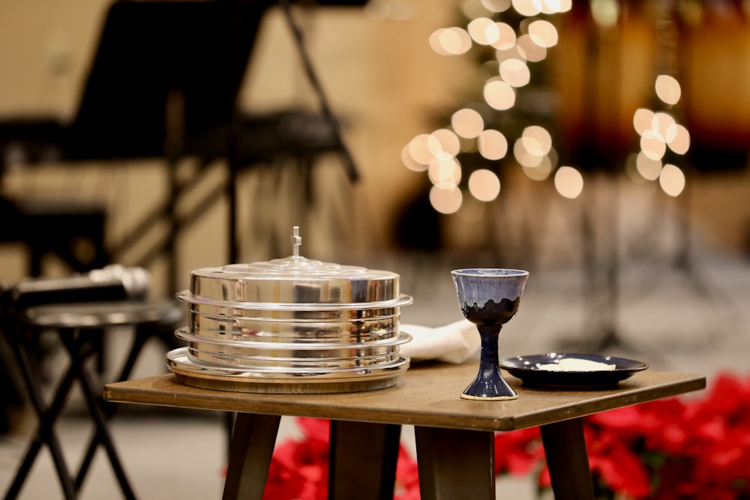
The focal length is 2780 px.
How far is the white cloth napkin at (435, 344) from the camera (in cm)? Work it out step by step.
Edge pixels: (400, 347), (480, 340)
Real size ≈ 10.8 cm
Size in pixels = sqrt((480 - 400)^2 + (347 - 340)^2) = 80 px
Distance from the camera = focal length * real size / size in pixels = 2780 * 10.8 / 80 = 375.3 cm
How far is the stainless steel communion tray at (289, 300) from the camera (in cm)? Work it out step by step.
Edge pixels: (176, 297), (411, 297)
Real size ≈ 29.3 cm
Size in pixels = 411 - 176 = 235 px
Distance from the camera = focal length * real size / size in pixels = 2780 * 29.3 / 235 = 346.6 cm
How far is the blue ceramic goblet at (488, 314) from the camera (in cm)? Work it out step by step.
Edge pixels: (489, 268), (489, 400)
Real size ≈ 16.3 cm
Size in pixels = 400 - 268 = 132 px
Distance from the camera = focal length * real size / size in pixels = 2780 * 16.3 / 132 = 343.3 cm
